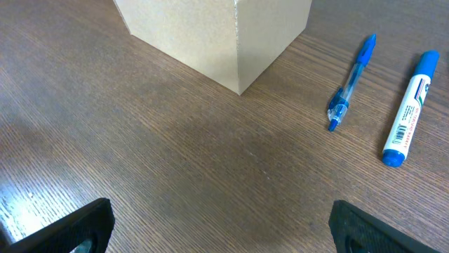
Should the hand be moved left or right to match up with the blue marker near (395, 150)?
right
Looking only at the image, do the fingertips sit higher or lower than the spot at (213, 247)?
higher
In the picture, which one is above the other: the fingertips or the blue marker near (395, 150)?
the blue marker near (395, 150)
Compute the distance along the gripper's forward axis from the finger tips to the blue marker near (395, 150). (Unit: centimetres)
8.3
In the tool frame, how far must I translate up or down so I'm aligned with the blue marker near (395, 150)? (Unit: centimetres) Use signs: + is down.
2.0
